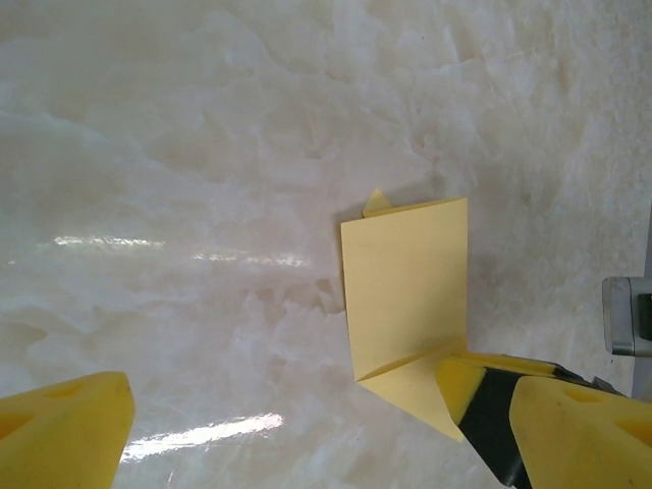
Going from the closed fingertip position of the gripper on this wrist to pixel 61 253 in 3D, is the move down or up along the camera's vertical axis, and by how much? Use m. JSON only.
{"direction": "up", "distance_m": 0.032}

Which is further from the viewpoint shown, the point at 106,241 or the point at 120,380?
the point at 106,241

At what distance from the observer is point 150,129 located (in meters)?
0.158

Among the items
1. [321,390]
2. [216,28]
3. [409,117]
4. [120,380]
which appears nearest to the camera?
[120,380]

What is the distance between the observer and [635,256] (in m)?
0.557

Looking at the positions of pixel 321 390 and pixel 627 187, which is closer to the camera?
pixel 321 390

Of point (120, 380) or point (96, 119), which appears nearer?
point (120, 380)

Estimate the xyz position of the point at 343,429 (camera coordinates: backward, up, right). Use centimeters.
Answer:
(-23.6, -10.7, 1.4)

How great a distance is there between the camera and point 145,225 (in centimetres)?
16.0

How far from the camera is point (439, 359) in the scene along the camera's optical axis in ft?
0.923

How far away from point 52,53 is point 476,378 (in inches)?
8.96

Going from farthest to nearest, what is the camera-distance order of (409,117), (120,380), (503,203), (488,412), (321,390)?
(503,203)
(409,117)
(321,390)
(488,412)
(120,380)

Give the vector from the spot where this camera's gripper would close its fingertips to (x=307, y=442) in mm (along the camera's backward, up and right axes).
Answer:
(-126, -73, -8)

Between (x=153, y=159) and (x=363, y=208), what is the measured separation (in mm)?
117

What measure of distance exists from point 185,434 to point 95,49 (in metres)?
0.160

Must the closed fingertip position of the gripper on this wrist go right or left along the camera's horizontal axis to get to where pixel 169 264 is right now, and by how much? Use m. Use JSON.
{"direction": "left", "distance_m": 0.063}

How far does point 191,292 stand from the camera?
0.173 meters

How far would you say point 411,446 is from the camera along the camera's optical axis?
27.5 cm

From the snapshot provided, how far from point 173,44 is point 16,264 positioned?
0.334 feet

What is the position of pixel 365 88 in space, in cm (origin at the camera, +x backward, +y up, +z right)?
(-22.6, 9.0, 2.6)

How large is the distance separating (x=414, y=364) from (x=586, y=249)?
0.305 meters

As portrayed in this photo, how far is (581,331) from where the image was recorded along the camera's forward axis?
45.1 centimetres

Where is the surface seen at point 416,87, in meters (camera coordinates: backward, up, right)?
(-0.252, 0.101, 0.061)

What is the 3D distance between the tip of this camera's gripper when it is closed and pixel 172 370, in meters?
0.102

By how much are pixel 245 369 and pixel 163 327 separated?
4.6cm

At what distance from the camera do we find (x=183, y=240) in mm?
170

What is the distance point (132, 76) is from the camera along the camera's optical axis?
0.501ft
